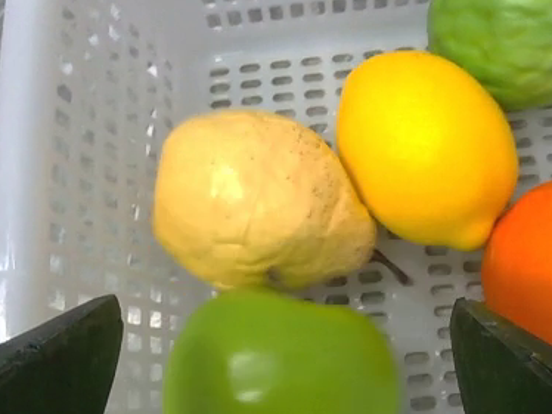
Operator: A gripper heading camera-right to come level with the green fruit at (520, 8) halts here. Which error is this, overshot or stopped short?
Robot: Stopped short.
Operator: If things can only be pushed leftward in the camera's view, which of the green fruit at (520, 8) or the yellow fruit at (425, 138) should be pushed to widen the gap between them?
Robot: The yellow fruit.
